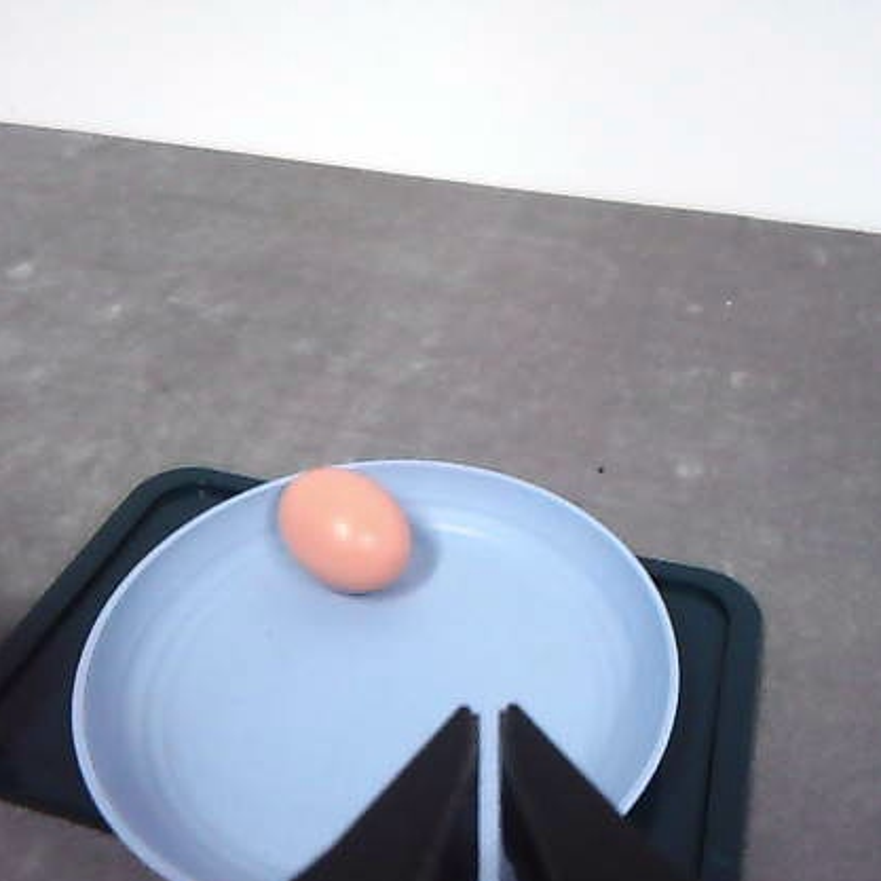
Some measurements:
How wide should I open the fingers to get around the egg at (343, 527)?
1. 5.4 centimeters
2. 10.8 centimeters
1
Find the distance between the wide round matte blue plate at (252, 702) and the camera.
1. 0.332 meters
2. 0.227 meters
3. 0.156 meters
1
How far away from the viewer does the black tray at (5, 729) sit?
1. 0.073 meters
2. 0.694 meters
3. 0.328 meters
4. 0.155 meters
3
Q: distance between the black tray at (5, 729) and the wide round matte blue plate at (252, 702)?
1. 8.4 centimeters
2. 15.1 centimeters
1
